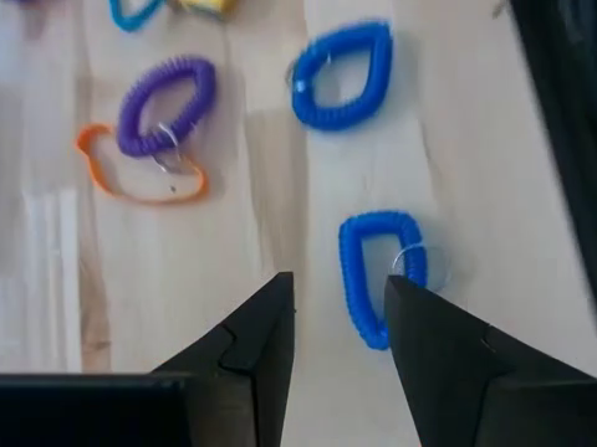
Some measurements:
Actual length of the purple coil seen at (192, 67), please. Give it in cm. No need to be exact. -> The overall length of the purple coil seen at (192, 67) works out to 6 cm.
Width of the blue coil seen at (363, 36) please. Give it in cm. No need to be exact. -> The physical width of the blue coil seen at (363, 36) comes out to 4 cm.
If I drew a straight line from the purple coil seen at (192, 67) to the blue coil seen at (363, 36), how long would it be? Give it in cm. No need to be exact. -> distance from the purple coil seen at (192, 67) to the blue coil seen at (363, 36) is roughly 8 cm
